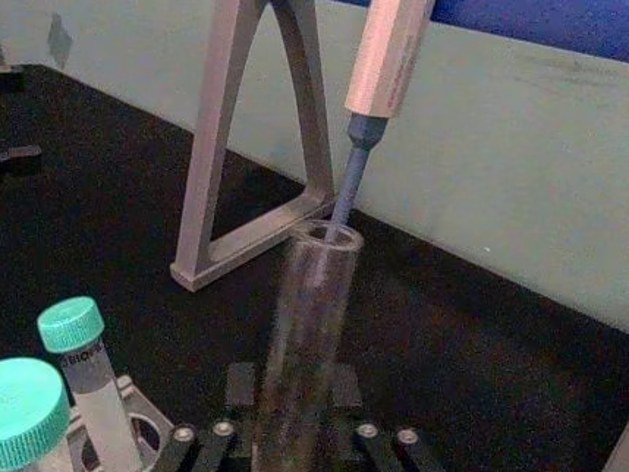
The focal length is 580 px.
the surface at (160, 47) depth (from camera) (mm):
607
small capped tube pixel:
(98, 380)
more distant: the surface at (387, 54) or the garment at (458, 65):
not in this picture
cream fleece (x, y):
not in this picture
